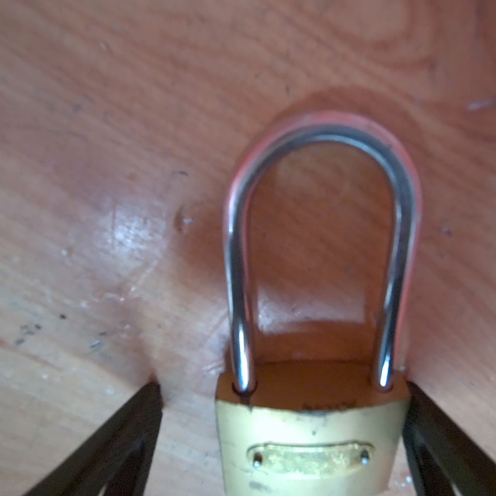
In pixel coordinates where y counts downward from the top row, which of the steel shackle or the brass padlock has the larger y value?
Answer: The brass padlock.
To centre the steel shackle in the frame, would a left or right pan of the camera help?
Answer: Right.
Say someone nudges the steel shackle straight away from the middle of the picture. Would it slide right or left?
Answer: Right.
